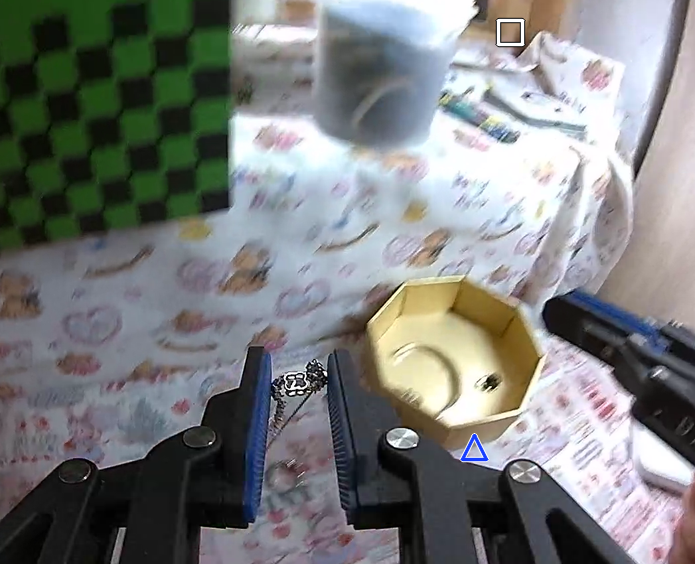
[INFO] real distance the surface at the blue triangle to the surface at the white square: 41 centimetres
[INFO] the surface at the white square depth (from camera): 36 centimetres
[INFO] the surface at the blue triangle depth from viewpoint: 25 centimetres
